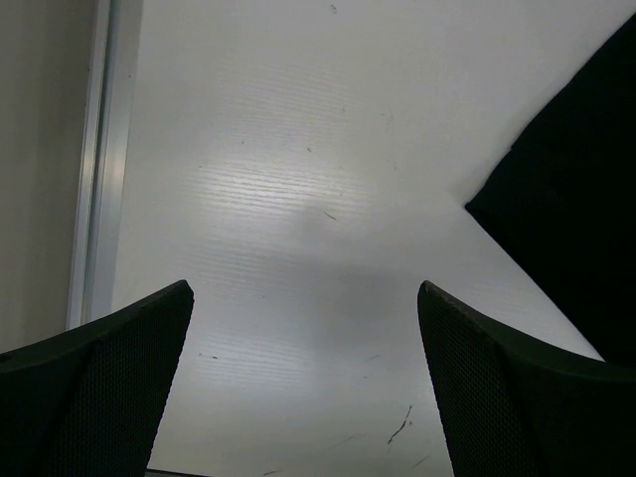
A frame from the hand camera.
Input: If you measured straight from pixel (189, 387) to pixel (180, 421) with a ruler, what would you get? I need it in cm.
Output: Straight-line distance, pixel (189, 387) to pixel (180, 421): 3.3 centimeters.
Input: Let me know the depth of pixel (297, 268). I need it in cm.
Output: The picture puts pixel (297, 268) at a depth of 33.2 centimeters.
Input: How far away does pixel (189, 387) sit from the point where this was shot? I need it in cm.
Output: The range from the camera to pixel (189, 387) is 33.8 centimeters.
Input: Straight-line distance, pixel (445, 200) to pixel (44, 302)? I need it in cm.
Output: The real-world distance between pixel (445, 200) and pixel (44, 302) is approximately 35.4 centimeters.
Input: Pixel (297, 268) is how far from pixel (146, 394)? I need it in cm.
Output: The distance from pixel (146, 394) to pixel (297, 268) is 22.5 centimeters.
Input: what depth is pixel (218, 434) at
I need it in cm.
Output: Along the camera's viewing axis, pixel (218, 434) is 34.2 centimeters out.
Input: Could you estimate how far pixel (44, 302) is from the camera? I need it in cm.
Output: Pixel (44, 302) sits 33.2 centimeters from the camera.
